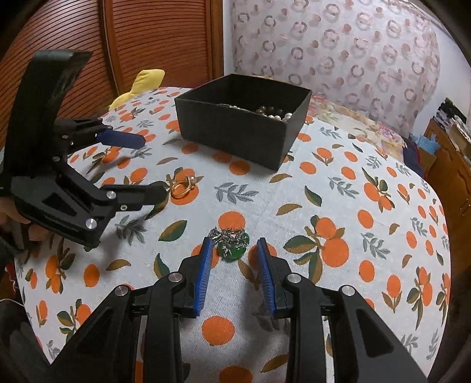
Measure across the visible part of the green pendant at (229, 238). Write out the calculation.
Physical size ~ 2.6 cm
Edges: (224, 228), (240, 258)
Size in the image = sqrt((240 - 224)**2 + (258 - 228)**2) = 34 px
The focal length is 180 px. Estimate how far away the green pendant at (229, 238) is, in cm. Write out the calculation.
Distance = focal length * physical size / size in the image = 180 * 2.6 / 34 = 13.8 cm
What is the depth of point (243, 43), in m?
1.536
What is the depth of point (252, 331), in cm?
9.4
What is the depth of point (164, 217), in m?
0.147
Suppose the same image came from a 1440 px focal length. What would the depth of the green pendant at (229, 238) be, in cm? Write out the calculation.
Distance = focal length * physical size / size in the image = 1440 * 2.6 / 34 = 110.1 cm
